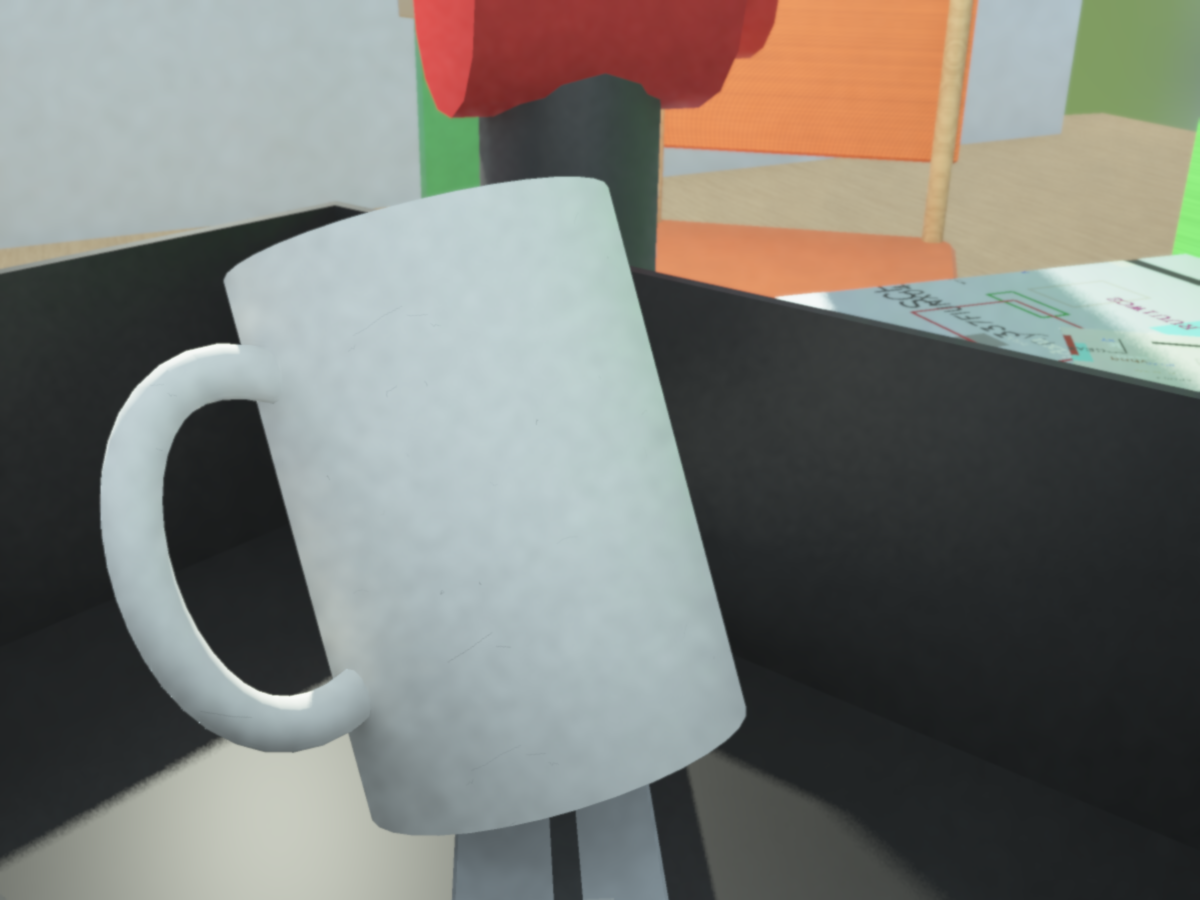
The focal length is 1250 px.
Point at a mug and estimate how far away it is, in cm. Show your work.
Location: (452, 511)
Edges: (318, 228), (478, 831)
Size in the image = √((478 - 318)² + (831 - 228)²) = 624 px
Physical size ≈ 11.0 cm
Distance = focal length × physical size / size in the image = 1250 × 11.0 / 624 = 22.0 cm
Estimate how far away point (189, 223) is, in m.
3.579
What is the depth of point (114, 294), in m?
0.395
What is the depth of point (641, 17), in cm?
43.0
